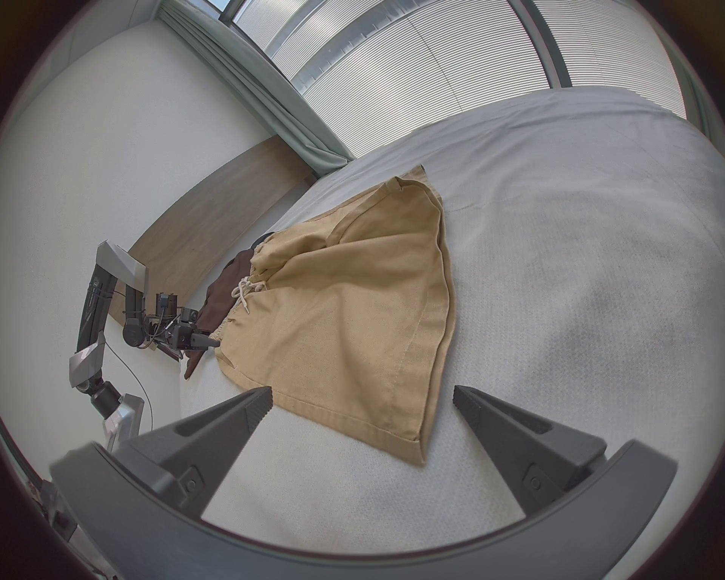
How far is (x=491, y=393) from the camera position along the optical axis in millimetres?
79

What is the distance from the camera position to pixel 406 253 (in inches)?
6.63

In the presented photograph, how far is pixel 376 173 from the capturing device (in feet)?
1.685

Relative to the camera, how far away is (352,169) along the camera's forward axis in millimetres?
841

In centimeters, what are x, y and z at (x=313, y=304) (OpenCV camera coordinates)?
(-5.8, 1.7, 23.2)

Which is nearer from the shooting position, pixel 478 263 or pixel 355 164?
pixel 478 263

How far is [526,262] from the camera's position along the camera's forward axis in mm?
107

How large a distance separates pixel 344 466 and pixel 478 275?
15.3 centimetres

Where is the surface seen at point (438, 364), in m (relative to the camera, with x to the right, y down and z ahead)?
(0.043, 0.041, 0.101)

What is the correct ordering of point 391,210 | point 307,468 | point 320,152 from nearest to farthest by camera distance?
point 307,468, point 391,210, point 320,152

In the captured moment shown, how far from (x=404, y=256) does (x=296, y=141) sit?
4.516ft

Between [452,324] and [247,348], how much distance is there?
11.56 inches

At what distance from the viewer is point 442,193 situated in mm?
228

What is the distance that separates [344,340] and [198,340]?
37.7 centimetres

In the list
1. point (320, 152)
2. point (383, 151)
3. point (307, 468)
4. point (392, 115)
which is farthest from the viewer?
point (320, 152)

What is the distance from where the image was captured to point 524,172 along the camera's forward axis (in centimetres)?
16.2

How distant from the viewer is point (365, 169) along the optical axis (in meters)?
0.647

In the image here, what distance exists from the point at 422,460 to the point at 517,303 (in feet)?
0.331

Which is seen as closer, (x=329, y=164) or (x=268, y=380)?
(x=268, y=380)

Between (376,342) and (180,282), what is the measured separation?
1063 mm

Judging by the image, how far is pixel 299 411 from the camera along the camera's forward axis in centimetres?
14.1

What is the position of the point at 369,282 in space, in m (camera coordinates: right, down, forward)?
(0.008, -0.008, 0.191)

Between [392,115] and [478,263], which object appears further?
[392,115]
